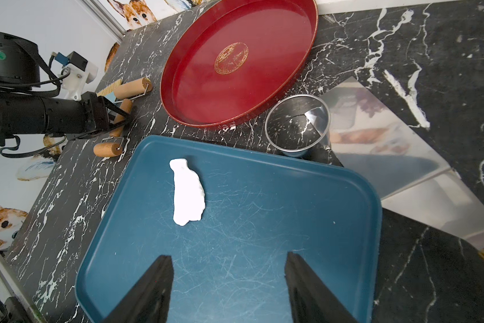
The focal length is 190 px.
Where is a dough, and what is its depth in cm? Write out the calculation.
Pixel: (188, 189)
Endpoints: (185, 159), (189, 220)
Size in pixels = sqrt((189 - 185)^2 + (220 - 159)^2) = 61 px
Real size ≈ 8.5 cm
Distance from the camera = focal length * real size / size in pixels = 190 * 8.5 / 61 = 26.5 cm
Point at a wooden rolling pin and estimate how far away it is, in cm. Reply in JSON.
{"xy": [106, 149], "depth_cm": 40.9}
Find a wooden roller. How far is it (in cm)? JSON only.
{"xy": [138, 86], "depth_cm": 45.2}
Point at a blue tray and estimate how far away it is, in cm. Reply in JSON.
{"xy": [282, 203], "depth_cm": 22.2}
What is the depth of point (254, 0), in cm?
39.7
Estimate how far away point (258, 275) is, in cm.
20.3
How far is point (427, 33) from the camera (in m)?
0.226
